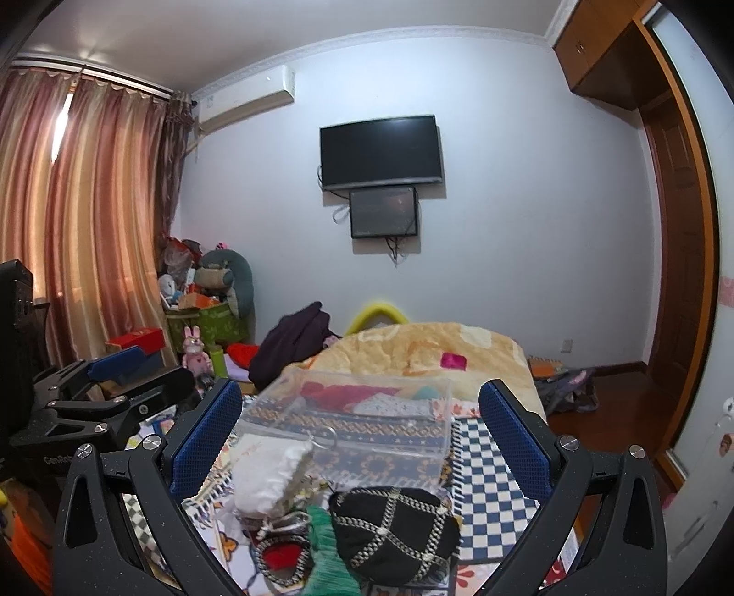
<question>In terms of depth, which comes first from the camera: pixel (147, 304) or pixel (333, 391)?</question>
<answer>Pixel (333, 391)</answer>
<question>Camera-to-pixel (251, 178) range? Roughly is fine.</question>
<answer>180 cm</answer>
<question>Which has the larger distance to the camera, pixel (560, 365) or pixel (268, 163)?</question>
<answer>Pixel (268, 163)</answer>
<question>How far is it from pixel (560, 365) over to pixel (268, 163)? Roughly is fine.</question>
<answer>230 cm</answer>
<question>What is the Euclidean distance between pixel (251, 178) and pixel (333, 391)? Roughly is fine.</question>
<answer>187 cm</answer>
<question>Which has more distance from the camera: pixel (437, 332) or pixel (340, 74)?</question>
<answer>Pixel (340, 74)</answer>
